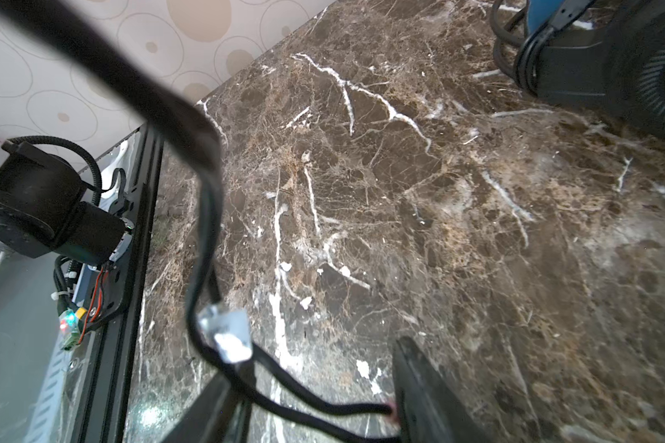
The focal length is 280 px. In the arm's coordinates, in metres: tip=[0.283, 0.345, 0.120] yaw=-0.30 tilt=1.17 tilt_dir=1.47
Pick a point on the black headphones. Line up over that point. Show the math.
Black headphones: at (642, 52)
Spot straight below the gripper: (396, 385)
Error right in the picture ≈ 0.163 m
Error up in the picture ≈ 0.123 m
Picture right, in the arm's axes = (cos(yaw), sin(yaw)) = (cos(-0.30), sin(-0.30)) = (0.955, -0.296)
Picture up, in the arm's axes = (-sin(yaw), cos(yaw)) = (0.296, 0.955)
Move = error right × picture right + error up × picture up = 0.163 × (0.955, -0.296) + 0.123 × (0.296, 0.955) = (0.192, 0.069) m
Goal = tip + move = (0.283, 0.345) + (0.192, 0.069) = (0.475, 0.414) m
Length of the move = √(0.192² + 0.069²) = 0.204 m
Lined up before the move (within 0.02 m)? 0.204 ≥ 0.02, so no
